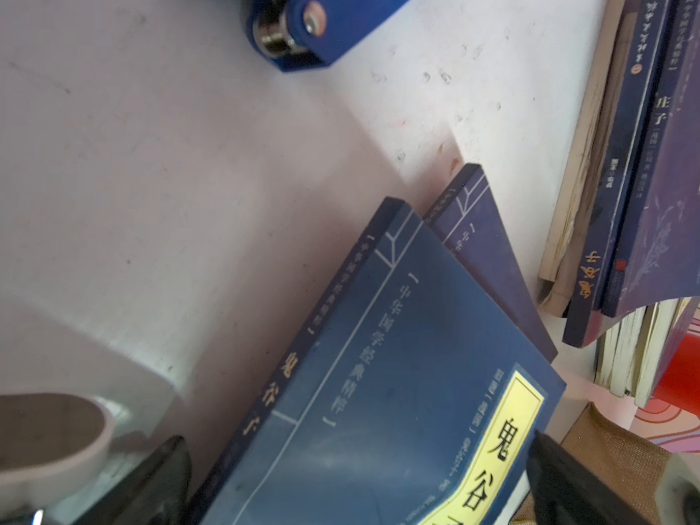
**Question:** What is the fingertip distance to the blue stapler? [inches]
**Answer:** 4.2 in.

**Question:** What is the fingertip distance to the navy softcover book near column 463, row 219? [inches]
**Answer:** 3.6 in.

